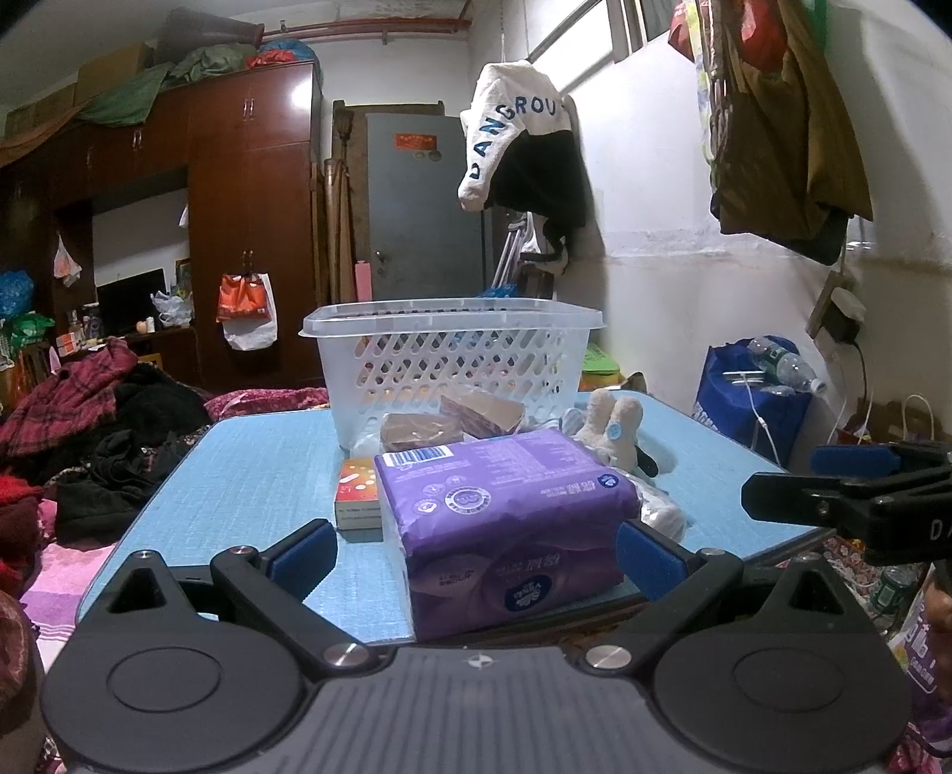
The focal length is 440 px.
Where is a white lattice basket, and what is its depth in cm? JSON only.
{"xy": [453, 358], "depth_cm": 39.6}
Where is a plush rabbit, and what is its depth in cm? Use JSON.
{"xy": [613, 426], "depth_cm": 31.4}
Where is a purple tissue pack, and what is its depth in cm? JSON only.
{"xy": [506, 524], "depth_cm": 18.9}
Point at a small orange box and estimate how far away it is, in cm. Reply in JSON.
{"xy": [357, 495], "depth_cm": 29.1}
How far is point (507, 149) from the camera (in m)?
1.222
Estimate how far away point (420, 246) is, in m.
2.649
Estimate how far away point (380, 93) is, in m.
2.407
